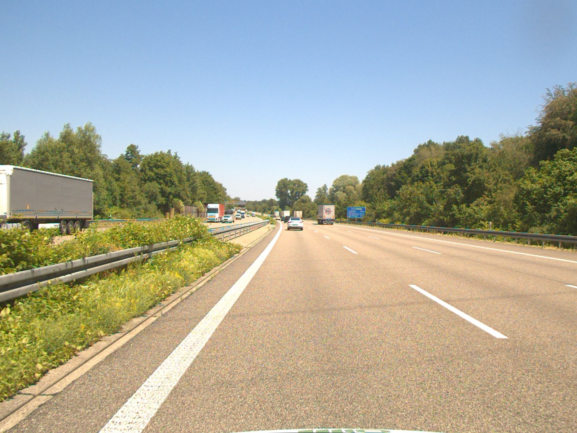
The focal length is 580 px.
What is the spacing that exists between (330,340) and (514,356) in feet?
7.17

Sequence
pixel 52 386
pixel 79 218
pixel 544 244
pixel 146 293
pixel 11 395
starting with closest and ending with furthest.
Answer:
pixel 11 395
pixel 52 386
pixel 146 293
pixel 544 244
pixel 79 218

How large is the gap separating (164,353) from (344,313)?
3.59 meters

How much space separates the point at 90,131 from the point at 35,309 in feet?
223

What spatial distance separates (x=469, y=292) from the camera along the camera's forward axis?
11.8 m

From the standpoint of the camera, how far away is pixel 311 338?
7461 mm

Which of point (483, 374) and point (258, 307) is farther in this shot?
point (258, 307)

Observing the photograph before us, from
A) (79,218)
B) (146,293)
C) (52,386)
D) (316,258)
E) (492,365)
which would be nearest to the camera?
(52,386)

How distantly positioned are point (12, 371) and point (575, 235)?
2775 centimetres

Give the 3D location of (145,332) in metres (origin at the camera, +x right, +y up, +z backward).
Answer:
(-1.87, -1.44, -7.70)

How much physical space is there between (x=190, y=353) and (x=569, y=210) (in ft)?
106

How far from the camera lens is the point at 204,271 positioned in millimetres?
15349

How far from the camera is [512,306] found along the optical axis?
9.92 metres

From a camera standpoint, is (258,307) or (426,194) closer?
(258,307)

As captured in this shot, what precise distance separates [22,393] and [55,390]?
262 mm

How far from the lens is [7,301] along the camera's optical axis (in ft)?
24.8

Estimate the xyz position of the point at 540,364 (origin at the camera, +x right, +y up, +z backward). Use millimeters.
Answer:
(2634, -1479, -6004)

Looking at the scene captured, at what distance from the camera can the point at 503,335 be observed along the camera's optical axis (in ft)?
24.7

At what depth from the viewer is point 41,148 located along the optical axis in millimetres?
61221

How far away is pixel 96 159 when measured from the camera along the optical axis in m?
72.1

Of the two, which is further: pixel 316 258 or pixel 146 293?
pixel 316 258

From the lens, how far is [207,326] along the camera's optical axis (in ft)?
26.8

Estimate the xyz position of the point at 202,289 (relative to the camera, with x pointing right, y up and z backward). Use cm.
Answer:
(-178, -144, -1219)
